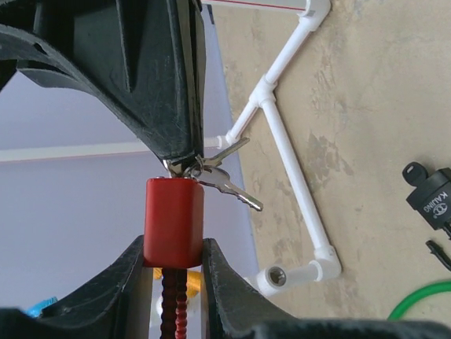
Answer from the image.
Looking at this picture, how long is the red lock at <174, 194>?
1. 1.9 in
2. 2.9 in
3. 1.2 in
3.
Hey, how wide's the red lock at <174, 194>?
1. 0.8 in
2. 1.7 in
1.
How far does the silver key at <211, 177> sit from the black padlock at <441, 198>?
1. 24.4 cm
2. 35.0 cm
2.
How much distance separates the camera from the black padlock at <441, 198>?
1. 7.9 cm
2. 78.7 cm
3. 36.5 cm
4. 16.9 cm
3.
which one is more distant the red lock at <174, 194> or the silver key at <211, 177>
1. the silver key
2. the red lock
1.
